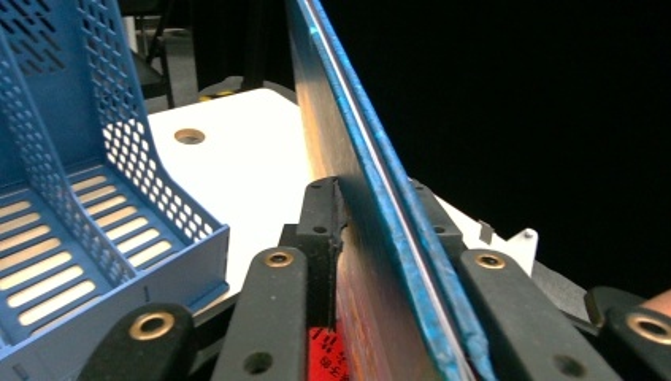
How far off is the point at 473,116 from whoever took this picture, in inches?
48.9in
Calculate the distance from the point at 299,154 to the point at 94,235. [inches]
13.5in
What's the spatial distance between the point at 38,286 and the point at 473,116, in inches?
49.5in
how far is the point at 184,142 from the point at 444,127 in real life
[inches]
40.6in
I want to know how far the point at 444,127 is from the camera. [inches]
52.3in
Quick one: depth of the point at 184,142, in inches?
22.0in
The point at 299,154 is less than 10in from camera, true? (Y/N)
N
